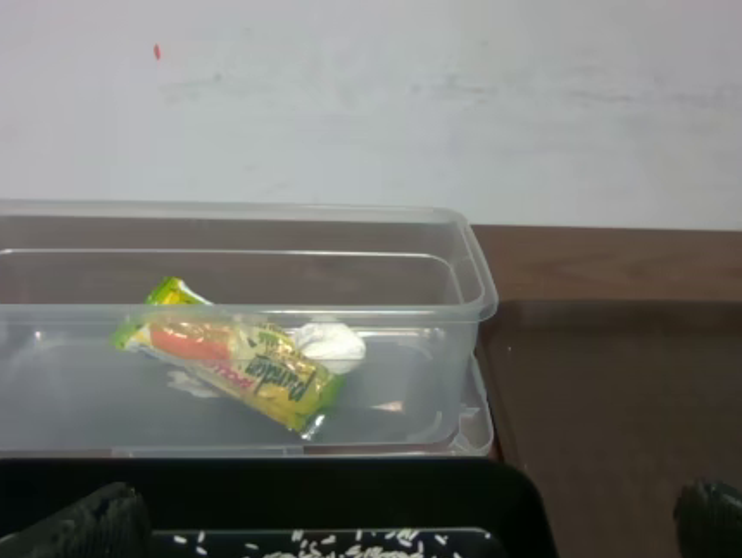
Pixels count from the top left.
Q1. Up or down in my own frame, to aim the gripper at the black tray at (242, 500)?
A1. down

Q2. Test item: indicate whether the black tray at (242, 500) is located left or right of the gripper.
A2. left

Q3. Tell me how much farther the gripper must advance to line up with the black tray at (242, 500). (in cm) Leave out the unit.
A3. 13.0

